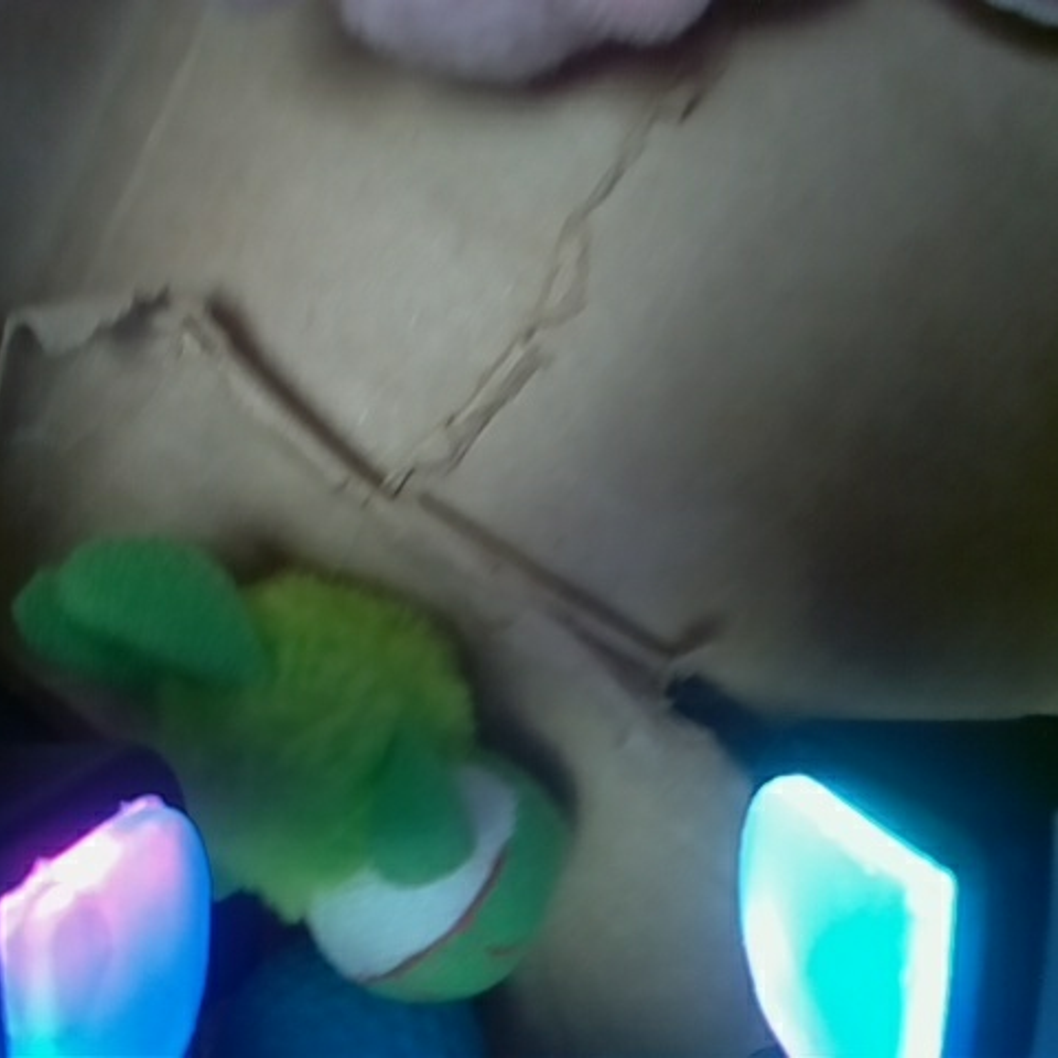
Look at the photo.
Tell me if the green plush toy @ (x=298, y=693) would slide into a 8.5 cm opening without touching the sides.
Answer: yes
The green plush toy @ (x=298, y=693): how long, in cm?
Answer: 6.7 cm
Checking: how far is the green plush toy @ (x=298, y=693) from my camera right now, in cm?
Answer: 7.9 cm
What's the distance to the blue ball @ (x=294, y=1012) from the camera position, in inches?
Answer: 3.7 in
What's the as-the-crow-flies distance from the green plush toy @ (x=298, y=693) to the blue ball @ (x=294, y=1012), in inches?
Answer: 1.9 in
